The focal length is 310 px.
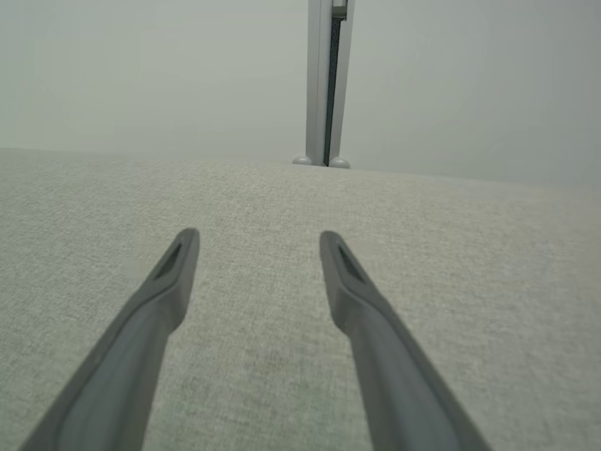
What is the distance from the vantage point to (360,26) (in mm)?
471

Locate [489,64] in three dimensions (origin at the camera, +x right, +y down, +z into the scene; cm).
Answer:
(27.3, -23.4, 46.8)

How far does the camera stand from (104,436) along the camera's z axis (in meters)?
0.049

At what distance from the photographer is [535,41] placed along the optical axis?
1.445 feet

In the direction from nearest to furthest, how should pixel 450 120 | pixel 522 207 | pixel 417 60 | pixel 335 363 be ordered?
pixel 335 363 < pixel 522 207 < pixel 417 60 < pixel 450 120

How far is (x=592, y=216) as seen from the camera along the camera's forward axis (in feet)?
0.788

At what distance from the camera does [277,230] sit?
0.684ft

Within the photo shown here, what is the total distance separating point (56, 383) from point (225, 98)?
54.4cm

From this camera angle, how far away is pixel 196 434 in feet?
0.353

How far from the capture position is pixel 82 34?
1.777 feet

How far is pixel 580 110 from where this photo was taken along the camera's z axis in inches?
18.73

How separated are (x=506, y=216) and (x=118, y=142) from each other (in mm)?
740

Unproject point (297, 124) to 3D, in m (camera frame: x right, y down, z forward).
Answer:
(-0.007, -0.187, 0.571)

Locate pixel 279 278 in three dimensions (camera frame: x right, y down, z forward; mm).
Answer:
(-12, 29, 171)

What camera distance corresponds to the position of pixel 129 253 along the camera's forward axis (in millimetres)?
183

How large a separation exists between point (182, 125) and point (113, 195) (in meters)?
0.421

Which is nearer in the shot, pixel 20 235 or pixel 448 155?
pixel 20 235

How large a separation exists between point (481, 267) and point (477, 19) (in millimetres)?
423

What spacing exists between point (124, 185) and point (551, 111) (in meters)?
0.591

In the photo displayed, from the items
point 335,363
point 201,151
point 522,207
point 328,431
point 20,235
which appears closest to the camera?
point 328,431

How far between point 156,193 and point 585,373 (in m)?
0.282

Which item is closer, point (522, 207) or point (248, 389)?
point (248, 389)

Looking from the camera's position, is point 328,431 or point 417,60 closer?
point 328,431
